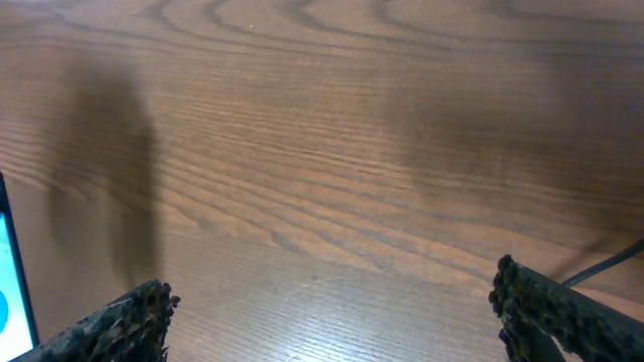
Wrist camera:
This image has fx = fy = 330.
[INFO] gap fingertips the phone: 26.2 cm.
